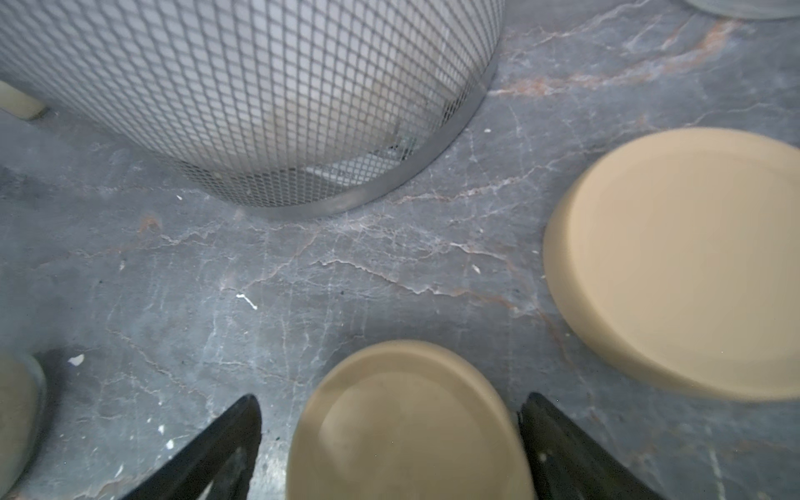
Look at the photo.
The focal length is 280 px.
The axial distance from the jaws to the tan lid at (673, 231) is 0.8 in.
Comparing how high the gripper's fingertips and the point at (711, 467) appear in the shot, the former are higher.
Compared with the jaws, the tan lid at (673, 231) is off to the right.
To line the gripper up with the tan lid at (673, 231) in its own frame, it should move 3.6 in right and 2.0 in up.
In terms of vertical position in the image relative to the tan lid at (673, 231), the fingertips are further down.
